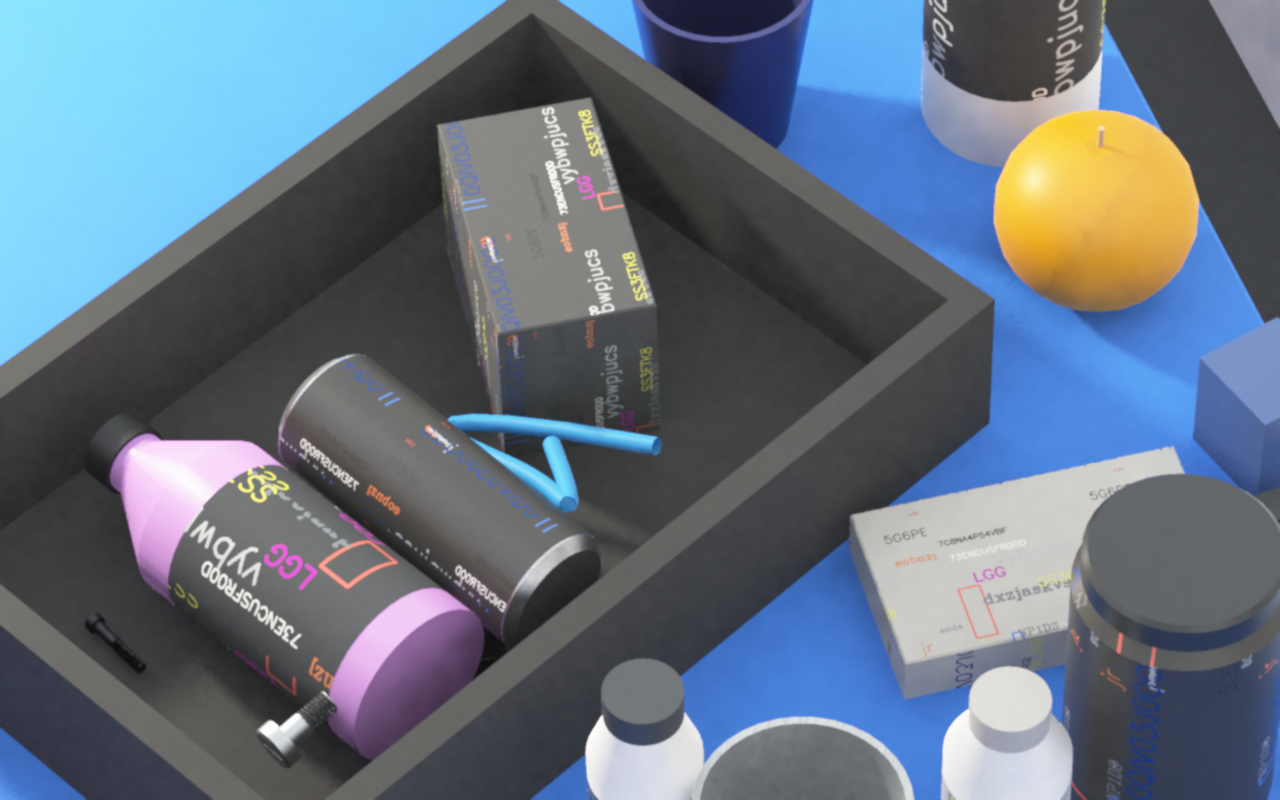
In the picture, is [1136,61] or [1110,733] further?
[1136,61]

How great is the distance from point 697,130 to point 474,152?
0.092m

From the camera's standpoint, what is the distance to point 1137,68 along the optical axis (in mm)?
3156

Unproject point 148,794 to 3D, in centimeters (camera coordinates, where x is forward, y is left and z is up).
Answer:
(200.4, 18.4, -14.8)

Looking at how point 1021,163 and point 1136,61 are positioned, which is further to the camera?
point 1136,61

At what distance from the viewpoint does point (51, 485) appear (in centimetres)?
214.9

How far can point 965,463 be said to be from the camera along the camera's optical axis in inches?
84.88

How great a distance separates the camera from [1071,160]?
2161 millimetres

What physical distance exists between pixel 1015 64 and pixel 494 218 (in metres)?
0.236

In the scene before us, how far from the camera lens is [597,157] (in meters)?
2.162

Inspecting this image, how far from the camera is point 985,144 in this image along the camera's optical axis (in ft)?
7.398

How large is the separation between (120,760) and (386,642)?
10.9 centimetres

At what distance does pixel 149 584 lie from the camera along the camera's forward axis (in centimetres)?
209.0

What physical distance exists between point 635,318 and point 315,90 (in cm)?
25.5

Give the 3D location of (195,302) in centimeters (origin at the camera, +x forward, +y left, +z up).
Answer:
(215.5, 17.9, 3.9)

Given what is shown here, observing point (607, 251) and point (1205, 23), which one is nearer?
point (607, 251)

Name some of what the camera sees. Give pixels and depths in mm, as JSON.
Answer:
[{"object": "bottle", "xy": [643, 737], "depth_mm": 1931}]

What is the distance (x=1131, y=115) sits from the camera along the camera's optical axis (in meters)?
2.281
